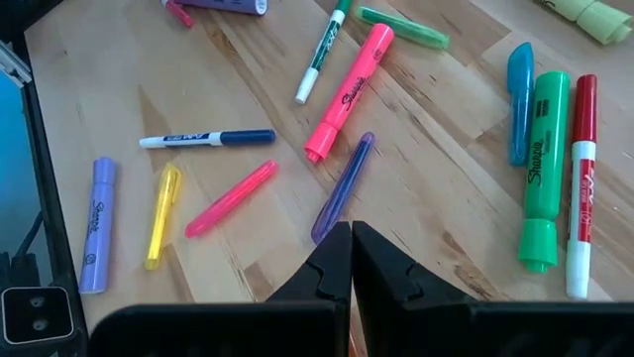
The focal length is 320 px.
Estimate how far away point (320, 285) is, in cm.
6.3
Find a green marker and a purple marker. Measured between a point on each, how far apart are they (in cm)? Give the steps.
Green marker: at (335, 25), depth ≈ 27.5 cm
Purple marker: at (93, 283), depth ≈ 25.1 cm
Difference in the image plane ≈ 28.8 cm
Depth difference = 27.5 − 25.1 = 2.4 cm
Total distance = √(difference in the image plane² + depth difference²) = √(28.8² + 2.4²) = 28.9 cm
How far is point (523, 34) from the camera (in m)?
0.233
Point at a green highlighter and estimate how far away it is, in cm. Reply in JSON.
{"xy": [547, 150], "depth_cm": 18.7}
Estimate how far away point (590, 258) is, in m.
0.178
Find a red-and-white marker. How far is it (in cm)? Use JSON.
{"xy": [584, 139], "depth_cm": 18.9}
